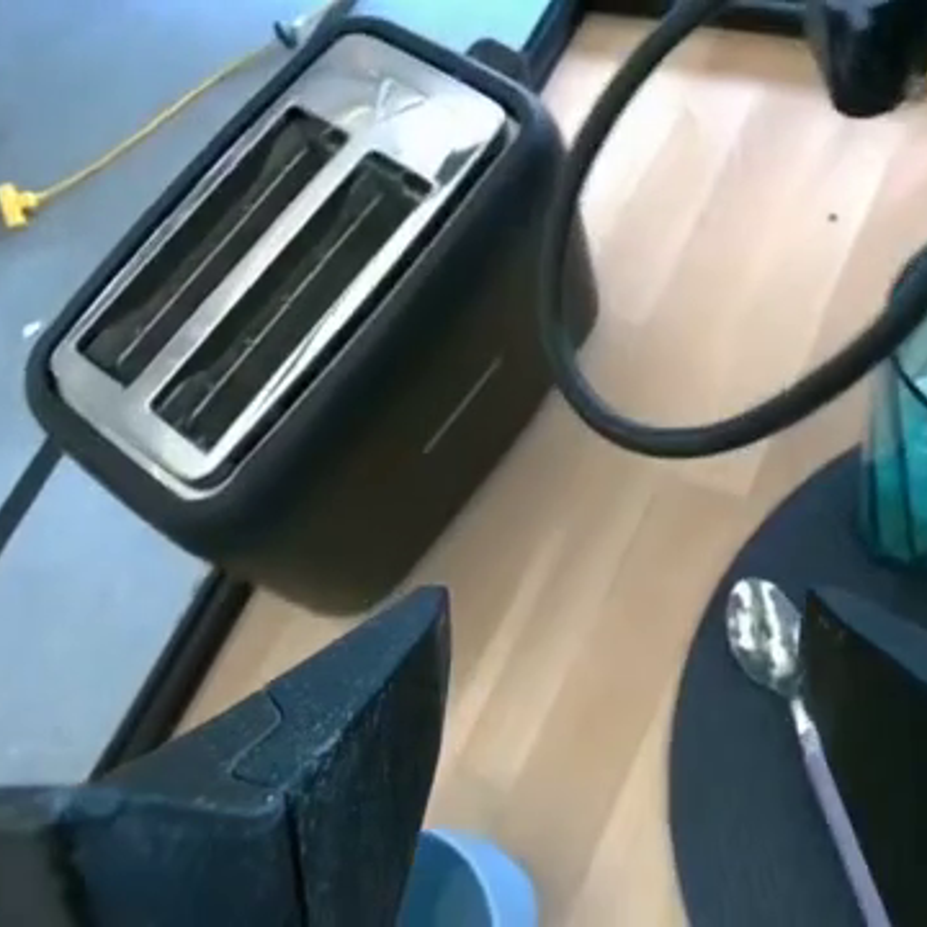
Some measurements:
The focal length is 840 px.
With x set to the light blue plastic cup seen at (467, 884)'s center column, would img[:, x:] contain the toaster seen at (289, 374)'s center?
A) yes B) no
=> B
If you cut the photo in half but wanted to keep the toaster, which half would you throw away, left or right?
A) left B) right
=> B
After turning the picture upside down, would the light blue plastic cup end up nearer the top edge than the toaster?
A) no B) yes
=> B
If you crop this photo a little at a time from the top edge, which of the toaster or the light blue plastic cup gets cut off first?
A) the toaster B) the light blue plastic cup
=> A
